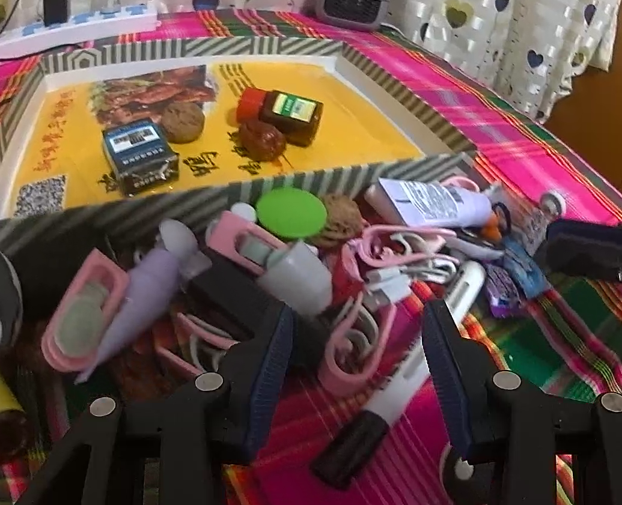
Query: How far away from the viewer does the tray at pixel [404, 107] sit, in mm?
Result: Around 297 mm
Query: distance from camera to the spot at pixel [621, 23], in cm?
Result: Around 60.3 cm
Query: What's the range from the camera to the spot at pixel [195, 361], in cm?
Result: Around 13.1 cm
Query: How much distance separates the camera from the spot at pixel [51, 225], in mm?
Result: Around 138 mm
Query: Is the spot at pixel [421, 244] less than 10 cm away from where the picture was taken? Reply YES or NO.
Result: NO
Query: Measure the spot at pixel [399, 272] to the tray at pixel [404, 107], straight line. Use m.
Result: Around 0.186 m
